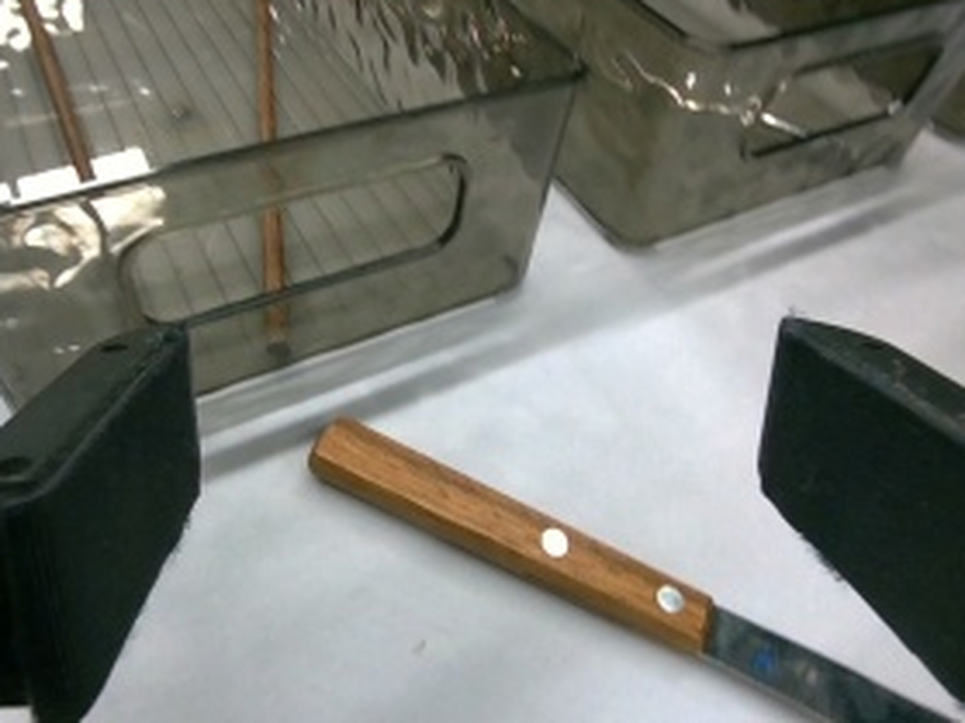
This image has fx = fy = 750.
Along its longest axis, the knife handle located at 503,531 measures 0.10 meters.
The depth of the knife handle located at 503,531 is 0.17 meters.
